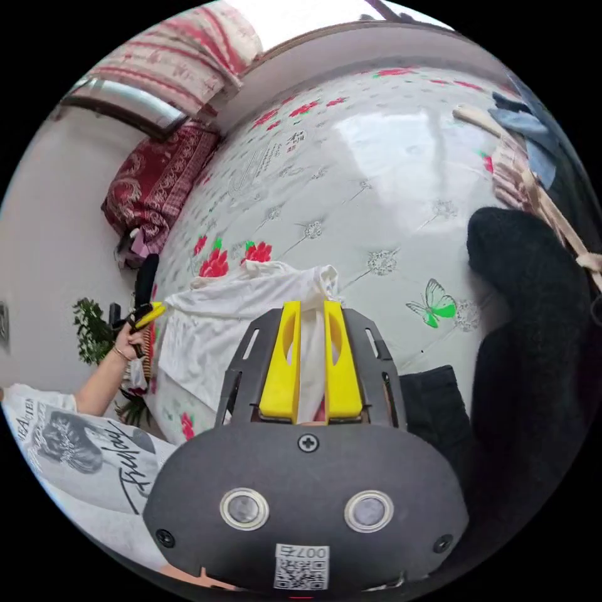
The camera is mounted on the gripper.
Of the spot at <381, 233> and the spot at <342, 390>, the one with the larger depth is the spot at <381, 233>.
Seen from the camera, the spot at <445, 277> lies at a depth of 0.16 m.
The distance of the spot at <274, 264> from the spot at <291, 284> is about 0.06 m.
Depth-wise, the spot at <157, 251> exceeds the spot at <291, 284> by 0.68 m.
